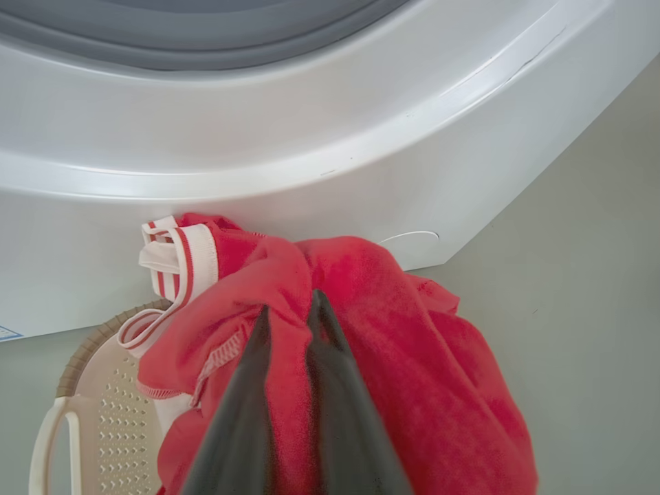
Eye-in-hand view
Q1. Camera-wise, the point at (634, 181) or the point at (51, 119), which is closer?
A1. The point at (51, 119)

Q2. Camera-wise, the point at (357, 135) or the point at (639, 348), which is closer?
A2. The point at (357, 135)

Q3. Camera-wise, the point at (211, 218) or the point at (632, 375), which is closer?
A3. The point at (211, 218)

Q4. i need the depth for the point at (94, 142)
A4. 160mm

